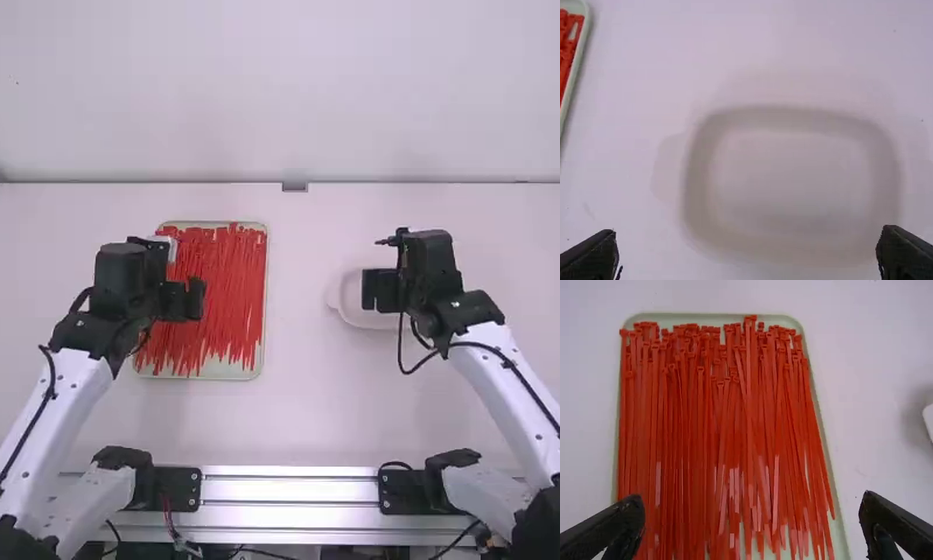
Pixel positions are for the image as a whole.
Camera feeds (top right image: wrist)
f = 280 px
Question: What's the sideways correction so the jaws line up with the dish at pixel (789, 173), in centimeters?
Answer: Estimate: 4.0 cm to the right.

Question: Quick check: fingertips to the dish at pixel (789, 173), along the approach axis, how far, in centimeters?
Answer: Around 16.5 cm to go.

